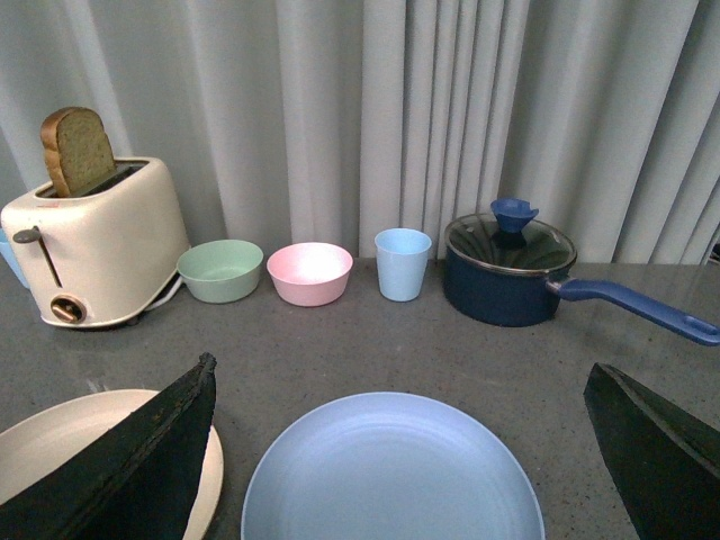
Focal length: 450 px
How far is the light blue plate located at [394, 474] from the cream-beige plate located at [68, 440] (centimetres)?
28.9 centimetres
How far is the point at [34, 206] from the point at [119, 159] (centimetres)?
18.0 centimetres
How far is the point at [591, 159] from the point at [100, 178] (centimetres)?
67.3 centimetres
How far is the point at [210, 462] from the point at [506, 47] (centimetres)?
55.9 centimetres
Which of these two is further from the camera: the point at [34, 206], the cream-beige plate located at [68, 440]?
the point at [34, 206]
